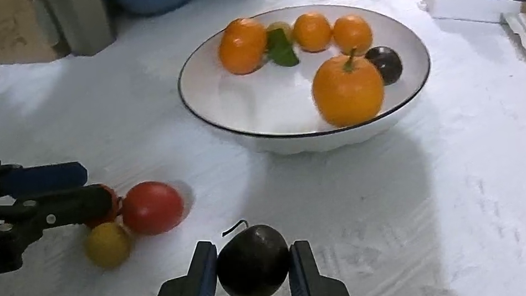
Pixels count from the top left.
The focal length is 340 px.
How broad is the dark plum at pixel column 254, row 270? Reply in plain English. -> Somewhere near 3 cm.
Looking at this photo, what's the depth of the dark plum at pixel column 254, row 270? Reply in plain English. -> 11 cm from the camera.
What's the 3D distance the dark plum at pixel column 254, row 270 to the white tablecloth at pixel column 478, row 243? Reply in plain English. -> Roughly 11 cm in a straight line.
